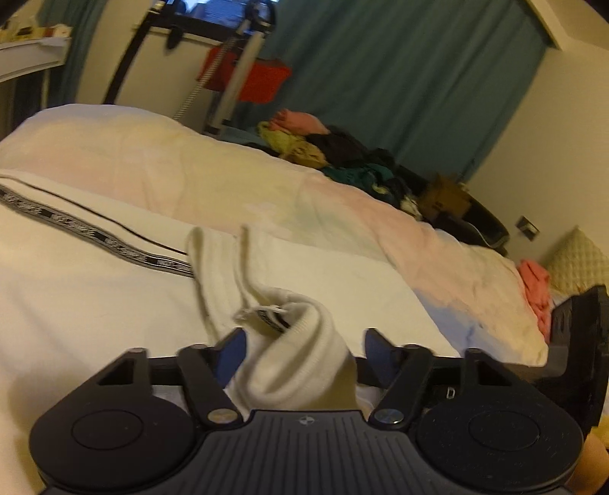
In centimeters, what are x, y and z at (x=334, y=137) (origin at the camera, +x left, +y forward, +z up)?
(-14.3, 131.2, 62.8)

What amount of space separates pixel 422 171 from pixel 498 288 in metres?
1.22

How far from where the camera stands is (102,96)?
112.8cm

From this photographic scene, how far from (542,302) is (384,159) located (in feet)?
3.35

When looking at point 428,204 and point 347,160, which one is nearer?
point 347,160

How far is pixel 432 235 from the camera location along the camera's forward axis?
0.67 m

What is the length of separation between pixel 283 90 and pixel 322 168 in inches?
22.42

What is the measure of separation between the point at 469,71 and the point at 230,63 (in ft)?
4.79

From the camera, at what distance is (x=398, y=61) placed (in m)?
1.27

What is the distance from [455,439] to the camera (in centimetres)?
4.8

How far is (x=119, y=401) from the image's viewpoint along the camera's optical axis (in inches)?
2.23

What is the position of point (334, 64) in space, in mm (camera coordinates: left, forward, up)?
(-162, 1293, 1108)

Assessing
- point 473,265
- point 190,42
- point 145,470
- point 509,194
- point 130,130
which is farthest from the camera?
point 509,194

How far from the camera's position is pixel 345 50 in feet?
4.08

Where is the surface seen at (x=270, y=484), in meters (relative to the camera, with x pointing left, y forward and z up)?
(0.007, 0.042, -0.042)

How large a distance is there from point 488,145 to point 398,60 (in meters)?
0.85

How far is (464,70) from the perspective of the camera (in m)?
1.29

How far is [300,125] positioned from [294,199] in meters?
1.01

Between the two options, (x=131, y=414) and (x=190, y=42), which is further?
(x=190, y=42)

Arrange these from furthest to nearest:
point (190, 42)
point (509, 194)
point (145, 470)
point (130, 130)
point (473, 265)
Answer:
point (509, 194) → point (190, 42) → point (473, 265) → point (130, 130) → point (145, 470)

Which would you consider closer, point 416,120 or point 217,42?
point 217,42

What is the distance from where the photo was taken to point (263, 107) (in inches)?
54.77

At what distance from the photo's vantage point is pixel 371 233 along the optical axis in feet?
1.72
